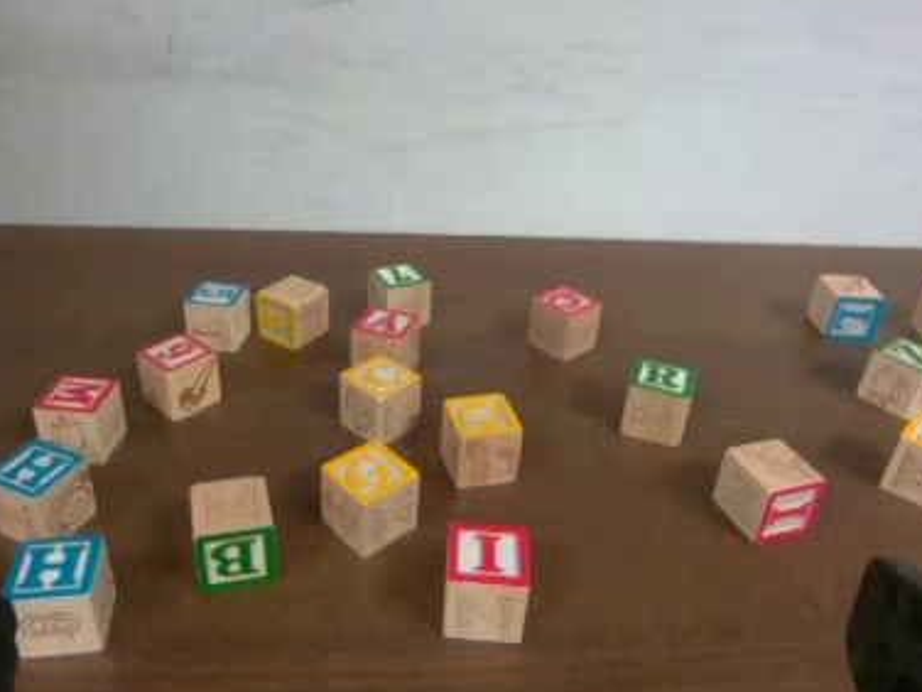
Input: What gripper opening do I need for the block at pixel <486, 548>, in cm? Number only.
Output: 2.9
